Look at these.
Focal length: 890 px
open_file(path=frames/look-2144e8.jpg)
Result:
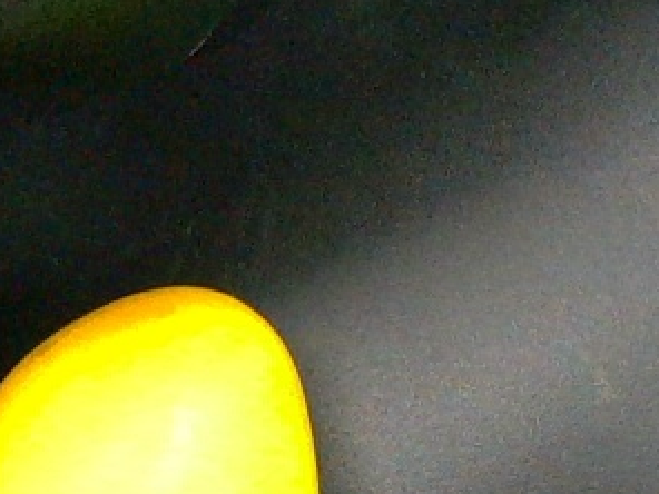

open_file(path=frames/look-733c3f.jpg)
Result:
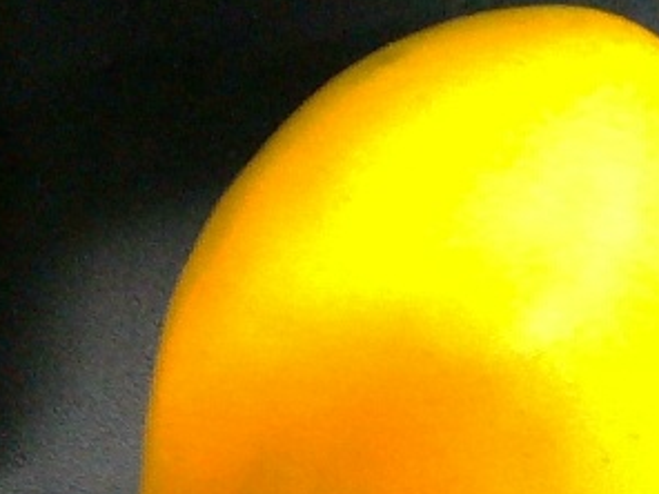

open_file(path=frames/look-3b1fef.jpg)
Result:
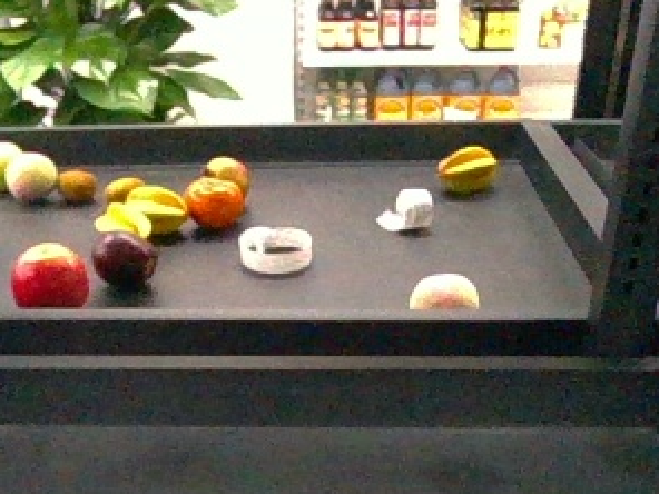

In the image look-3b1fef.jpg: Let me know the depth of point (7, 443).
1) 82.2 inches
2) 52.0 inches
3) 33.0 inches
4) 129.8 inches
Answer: 3)
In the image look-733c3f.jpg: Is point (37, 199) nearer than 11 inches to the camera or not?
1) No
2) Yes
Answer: 2)
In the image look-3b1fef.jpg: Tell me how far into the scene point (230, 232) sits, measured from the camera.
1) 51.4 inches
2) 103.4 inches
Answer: 1)
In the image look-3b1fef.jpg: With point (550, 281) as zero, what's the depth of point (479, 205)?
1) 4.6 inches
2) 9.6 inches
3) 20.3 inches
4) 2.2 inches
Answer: 2)
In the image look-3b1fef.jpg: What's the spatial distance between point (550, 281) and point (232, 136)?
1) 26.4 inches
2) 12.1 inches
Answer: 1)
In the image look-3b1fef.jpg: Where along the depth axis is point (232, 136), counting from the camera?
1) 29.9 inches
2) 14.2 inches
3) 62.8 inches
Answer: 3)
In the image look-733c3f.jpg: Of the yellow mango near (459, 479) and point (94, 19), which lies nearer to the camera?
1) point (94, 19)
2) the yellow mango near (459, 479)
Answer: 2)
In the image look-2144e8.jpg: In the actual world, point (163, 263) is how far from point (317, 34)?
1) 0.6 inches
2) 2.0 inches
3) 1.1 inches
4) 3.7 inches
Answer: 2)
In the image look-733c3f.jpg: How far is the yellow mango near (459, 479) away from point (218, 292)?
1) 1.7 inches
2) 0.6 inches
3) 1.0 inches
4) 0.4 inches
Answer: 3)
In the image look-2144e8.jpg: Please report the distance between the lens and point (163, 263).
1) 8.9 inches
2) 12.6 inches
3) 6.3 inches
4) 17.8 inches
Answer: 3)
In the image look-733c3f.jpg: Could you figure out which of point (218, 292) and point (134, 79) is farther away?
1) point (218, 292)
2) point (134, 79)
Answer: 2)
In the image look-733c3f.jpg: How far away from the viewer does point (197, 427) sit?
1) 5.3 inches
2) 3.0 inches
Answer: 2)
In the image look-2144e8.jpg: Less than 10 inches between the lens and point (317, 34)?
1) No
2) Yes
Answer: 2)
